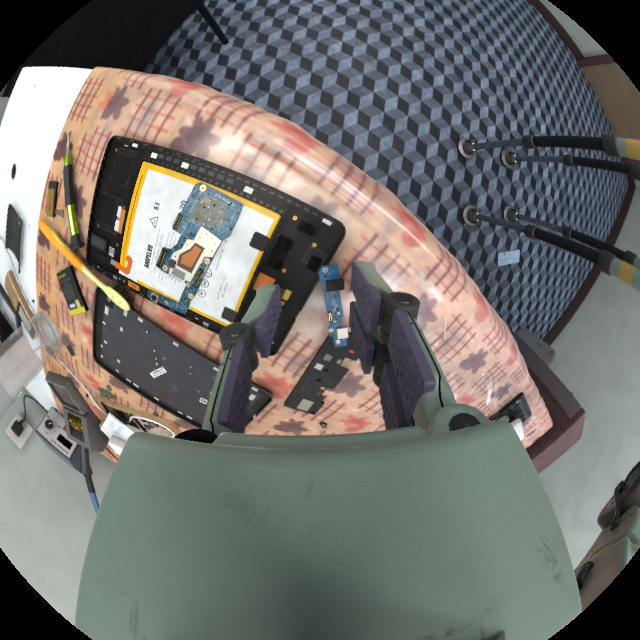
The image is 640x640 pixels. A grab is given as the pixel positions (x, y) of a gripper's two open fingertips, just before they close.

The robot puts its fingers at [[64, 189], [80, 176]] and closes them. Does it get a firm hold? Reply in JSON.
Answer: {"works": true}

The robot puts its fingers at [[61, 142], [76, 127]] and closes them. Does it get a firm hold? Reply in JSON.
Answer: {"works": false, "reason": "slips"}

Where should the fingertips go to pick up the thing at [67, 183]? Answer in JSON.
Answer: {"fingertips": [[62, 200], [84, 182]]}

